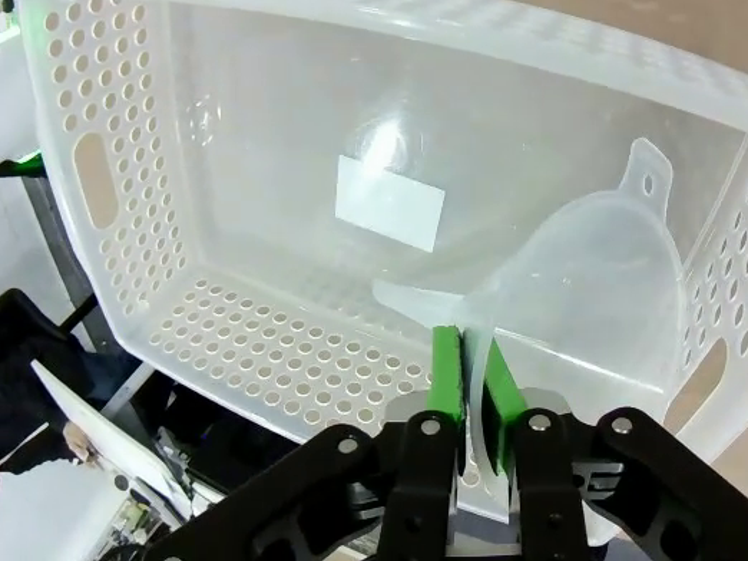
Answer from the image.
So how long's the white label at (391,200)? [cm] 5.1 cm
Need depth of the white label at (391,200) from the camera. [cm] 23.2 cm
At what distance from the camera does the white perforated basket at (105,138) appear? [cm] 19.5 cm
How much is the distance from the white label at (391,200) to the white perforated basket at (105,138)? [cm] 13.7 cm
